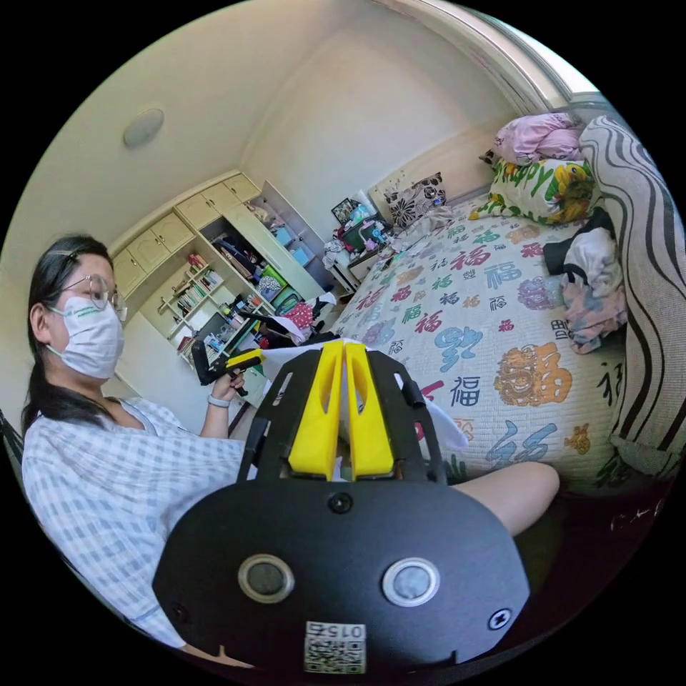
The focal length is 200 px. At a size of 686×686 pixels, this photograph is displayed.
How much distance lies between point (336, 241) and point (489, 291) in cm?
228.1

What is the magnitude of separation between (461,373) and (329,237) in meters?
3.01

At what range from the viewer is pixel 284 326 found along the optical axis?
1.67 metres

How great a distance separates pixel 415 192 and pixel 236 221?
2474mm

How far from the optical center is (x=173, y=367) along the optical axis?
7.744 feet

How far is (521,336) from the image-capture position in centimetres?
41.8

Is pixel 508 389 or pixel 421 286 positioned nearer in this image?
pixel 508 389

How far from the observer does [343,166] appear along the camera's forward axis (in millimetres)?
1923

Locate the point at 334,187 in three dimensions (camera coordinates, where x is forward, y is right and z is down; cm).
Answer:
(220.7, -7.7, -213.6)

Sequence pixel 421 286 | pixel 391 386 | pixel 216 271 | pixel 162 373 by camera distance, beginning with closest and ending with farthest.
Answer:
pixel 391 386 < pixel 421 286 < pixel 162 373 < pixel 216 271

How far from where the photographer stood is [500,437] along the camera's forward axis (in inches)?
12.68

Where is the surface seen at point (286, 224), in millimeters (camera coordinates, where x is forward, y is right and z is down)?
(3025, -926, -2116)

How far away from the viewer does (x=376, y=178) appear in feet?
6.19

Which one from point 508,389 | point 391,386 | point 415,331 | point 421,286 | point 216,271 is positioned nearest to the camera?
point 391,386

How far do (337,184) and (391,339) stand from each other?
2510 millimetres

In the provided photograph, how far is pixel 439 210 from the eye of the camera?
138.8cm

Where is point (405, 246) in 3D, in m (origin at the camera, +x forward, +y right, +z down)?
(1.566, 0.564, -0.864)

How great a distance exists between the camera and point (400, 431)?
0.07 m

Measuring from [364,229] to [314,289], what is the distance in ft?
4.50

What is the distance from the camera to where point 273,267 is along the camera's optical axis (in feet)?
9.21

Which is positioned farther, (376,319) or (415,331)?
(376,319)

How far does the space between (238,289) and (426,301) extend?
112.21 inches

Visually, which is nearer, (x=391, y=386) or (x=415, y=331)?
(x=391, y=386)
